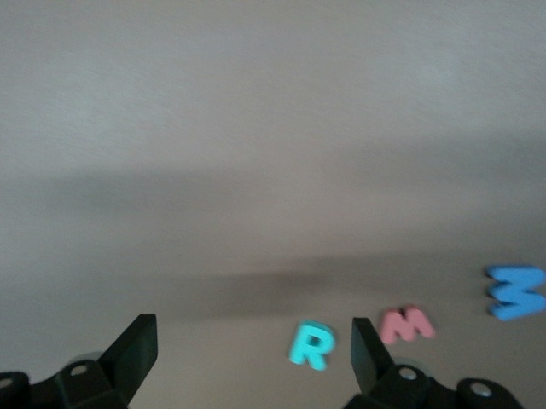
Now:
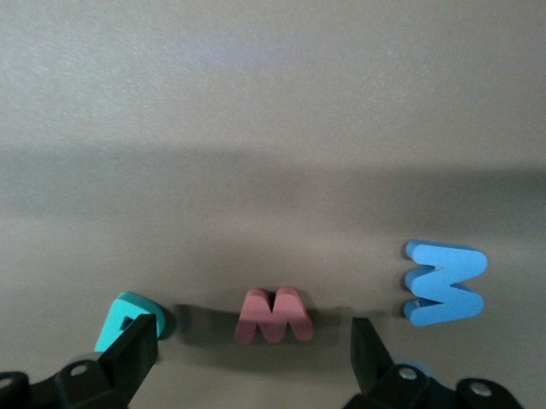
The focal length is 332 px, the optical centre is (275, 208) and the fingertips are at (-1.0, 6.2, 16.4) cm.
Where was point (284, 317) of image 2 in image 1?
[413, 324]
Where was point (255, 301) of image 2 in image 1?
[393, 315]
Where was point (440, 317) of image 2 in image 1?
[519, 313]
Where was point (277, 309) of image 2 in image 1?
[409, 319]
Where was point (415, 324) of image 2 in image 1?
[501, 319]
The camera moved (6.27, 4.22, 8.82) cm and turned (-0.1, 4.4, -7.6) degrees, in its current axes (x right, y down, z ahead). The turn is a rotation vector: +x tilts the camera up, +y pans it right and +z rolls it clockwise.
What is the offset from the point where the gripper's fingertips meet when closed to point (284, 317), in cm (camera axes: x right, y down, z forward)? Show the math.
Same point in image 1: (413, 324)
Lens distortion: small
Corrected for the turn = (413, 324) rotated by (0.1, -4.4, 7.6) degrees = (368, 335)
Parallax in x = 368 − 284 = 84 px
Pixels from centre = 368 − 275 = 93 px
Depth = (focal length × move right − pixels from centre × move ahead) ÷ parallax = (332 × 6.27 − 93 × 8.82) ÷ 84 = (2081.64 − 820.26) ÷ 84 = 1261.38 ÷ 84 = 15.0 cm
Right of the camera = (x − centre x) × depth ÷ focal length = (284 − 275) × 15.0 ÷ 332 = 0.4 cm
Down from the camera = (y − centre y) × depth ÷ focal length = (317 − 208) × 15.0 ÷ 332 = 4.9 cm
Offset = (right, down, depth) − fingertips = (0.4, 4.9, 15.0) − (-1.0, 6.2, 16.4) = (1.4, -1.3, -1.4) cm
Between the fingers? maybe
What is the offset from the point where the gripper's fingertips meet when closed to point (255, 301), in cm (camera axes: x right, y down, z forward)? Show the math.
Same point in image 1: (393, 315)
Lens distortion: small
Corrected for the turn = (393, 315) rotated by (0.1, -4.4, 7.6) degrees = (350, 325)
Parallax in x = 350 − 255 = 95 px
Pixels from centre = 350 − 275 = 75 px
Depth = (focal length × move right − pixels from centre × move ahead) ÷ parallax = (332 × 6.27 − 75 × 8.82) ÷ 95 = (2081.64 − 661.5) ÷ 95 = 1420.14 ÷ 95 = 14.9 cm
Right of the camera = (x − centre x) × depth ÷ focal length = (255 − 275) × 14.9 ÷ 332 = -0.9 cm
Down from the camera = (y − centre y) × depth ÷ focal length = (301 − 208) × 14.9 ÷ 332 = 4.2 cm
Offset = (right, down, depth) − fingertips = (-0.9, 4.2, 14.9) − (-1.0, 6.2, 16.4) = (0.1, -2.0, -1.5) cm
Between the fingers? no
